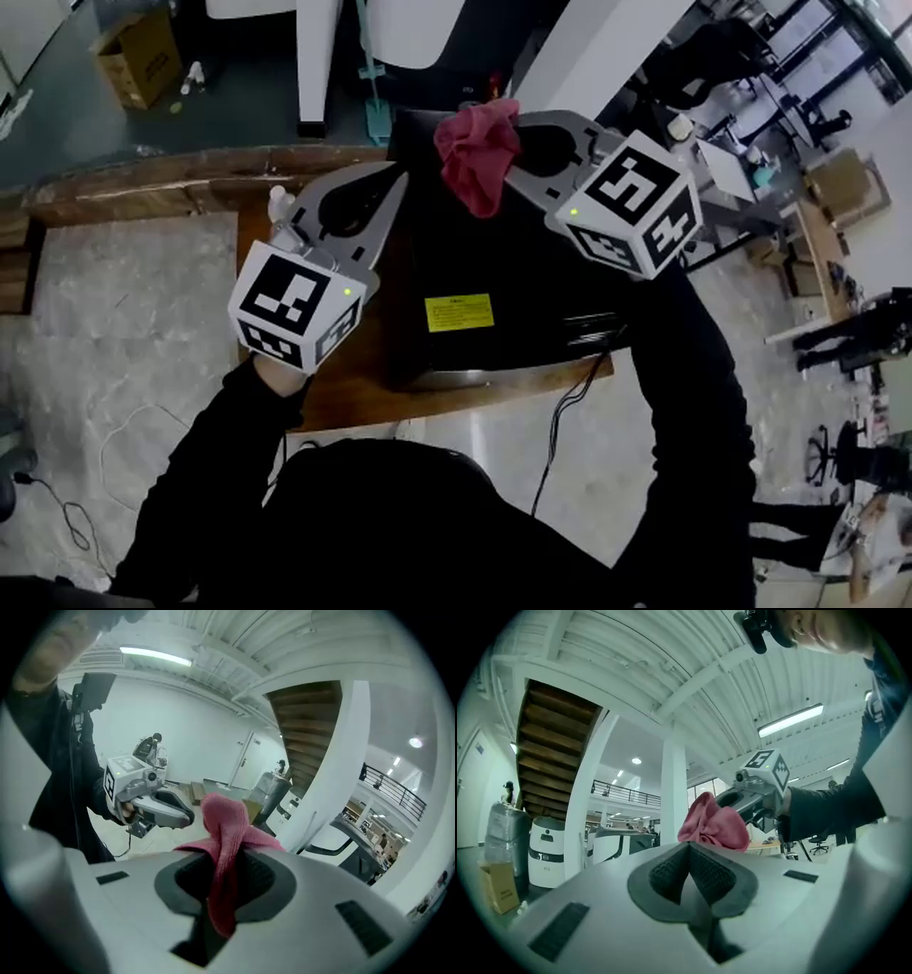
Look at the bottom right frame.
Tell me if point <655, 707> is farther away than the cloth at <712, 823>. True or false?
True.
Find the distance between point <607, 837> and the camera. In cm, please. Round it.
Approximately 94 cm.
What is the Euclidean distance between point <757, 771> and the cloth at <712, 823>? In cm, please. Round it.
Approximately 12 cm.
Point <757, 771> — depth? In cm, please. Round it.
Approximately 17 cm.
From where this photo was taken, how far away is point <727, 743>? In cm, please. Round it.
Approximately 210 cm.
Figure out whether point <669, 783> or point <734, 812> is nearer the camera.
Point <734, 812>.
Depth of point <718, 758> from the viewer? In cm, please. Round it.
Approximately 261 cm.
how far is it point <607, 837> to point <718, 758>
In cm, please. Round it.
Approximately 268 cm.
